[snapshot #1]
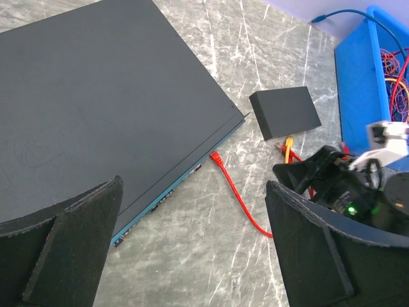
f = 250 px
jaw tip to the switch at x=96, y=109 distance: 25 cm.
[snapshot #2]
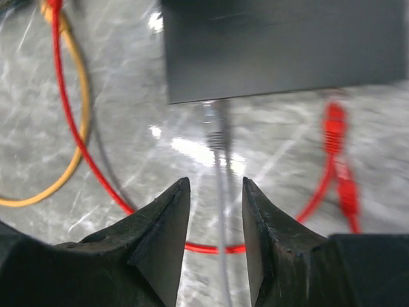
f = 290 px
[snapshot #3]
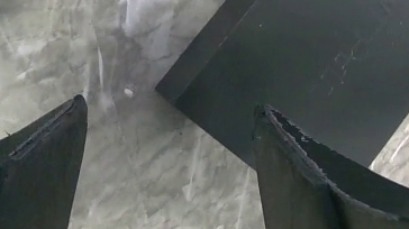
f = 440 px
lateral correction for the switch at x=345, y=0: Right.
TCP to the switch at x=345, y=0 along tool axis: 5 cm.
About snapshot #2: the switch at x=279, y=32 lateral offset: Right 4 cm.
